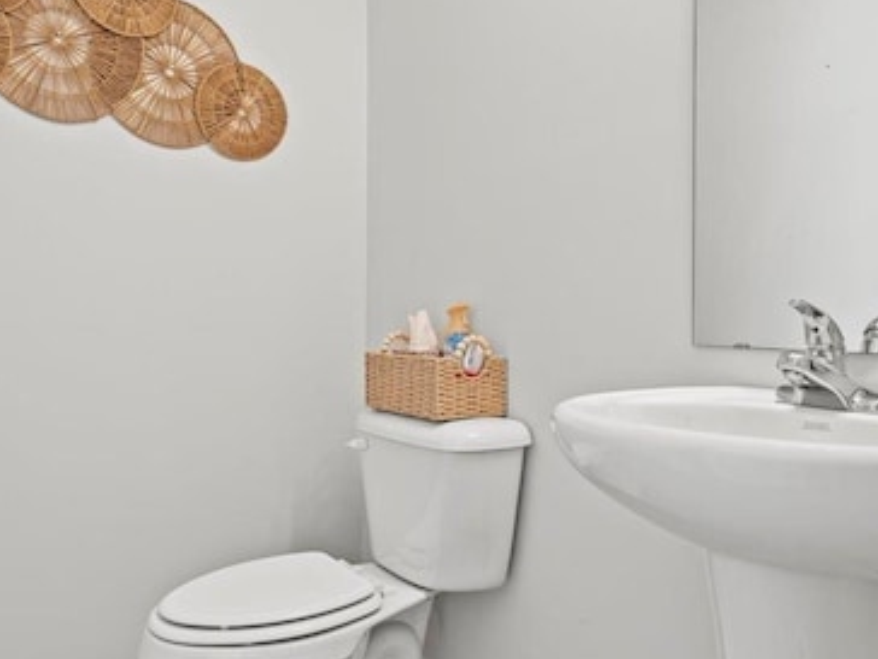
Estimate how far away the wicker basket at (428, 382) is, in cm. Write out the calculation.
Edges: (364, 384), (508, 392)
Physical span ≈ 32.8 cm
Apparent span = sqrt((508 - 364)^2 + (392 - 384)^2) = 144 px
Focal length ≈ 750 px
Distance from the camera = focal length * physical span / apparent span = 750 * 32.8 / 144 = 170.8 cm
